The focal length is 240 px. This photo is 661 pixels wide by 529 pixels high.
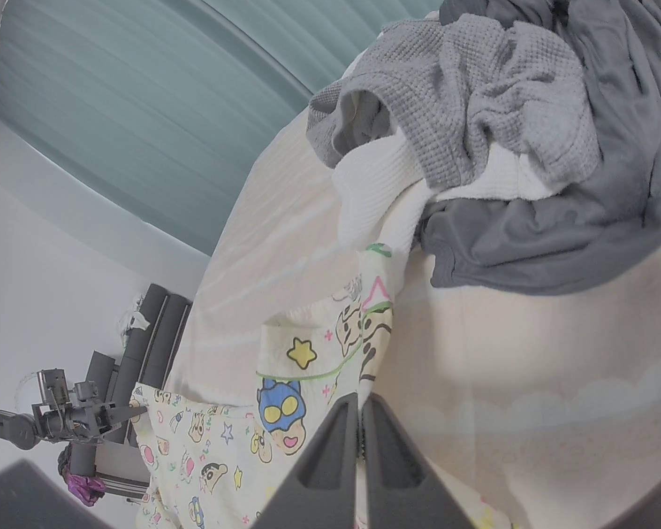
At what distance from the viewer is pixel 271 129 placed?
1238mm

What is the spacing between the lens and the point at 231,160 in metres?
1.412

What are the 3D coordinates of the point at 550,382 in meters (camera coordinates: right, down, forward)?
(0.093, 0.051, 0.073)

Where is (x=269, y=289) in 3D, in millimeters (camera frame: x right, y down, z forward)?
(-78, 32, 307)

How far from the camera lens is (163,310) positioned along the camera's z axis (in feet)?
5.661

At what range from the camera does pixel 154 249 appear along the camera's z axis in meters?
1.807

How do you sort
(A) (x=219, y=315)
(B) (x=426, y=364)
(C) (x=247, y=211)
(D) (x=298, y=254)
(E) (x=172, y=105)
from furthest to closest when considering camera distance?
(E) (x=172, y=105) → (C) (x=247, y=211) → (A) (x=219, y=315) → (D) (x=298, y=254) → (B) (x=426, y=364)

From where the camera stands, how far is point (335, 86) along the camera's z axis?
8.89 inches

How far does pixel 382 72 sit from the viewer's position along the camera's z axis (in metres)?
0.105

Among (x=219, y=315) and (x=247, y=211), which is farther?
(x=247, y=211)

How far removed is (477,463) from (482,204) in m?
0.128

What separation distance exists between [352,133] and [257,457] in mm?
277

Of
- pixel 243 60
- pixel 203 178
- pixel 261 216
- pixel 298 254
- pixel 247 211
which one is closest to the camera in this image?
pixel 298 254

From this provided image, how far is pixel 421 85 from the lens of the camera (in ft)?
0.321

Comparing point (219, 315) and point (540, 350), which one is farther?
point (219, 315)

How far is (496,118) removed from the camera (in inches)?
3.37

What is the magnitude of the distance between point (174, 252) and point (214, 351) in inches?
78.01

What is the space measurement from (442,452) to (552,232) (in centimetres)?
11.7

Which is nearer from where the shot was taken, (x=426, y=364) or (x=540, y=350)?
(x=540, y=350)

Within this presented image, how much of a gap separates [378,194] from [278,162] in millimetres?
605

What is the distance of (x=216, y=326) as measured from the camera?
1.309ft

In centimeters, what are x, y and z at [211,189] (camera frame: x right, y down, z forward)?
(-84.5, -52.4, 160.6)

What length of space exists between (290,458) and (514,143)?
0.798 feet
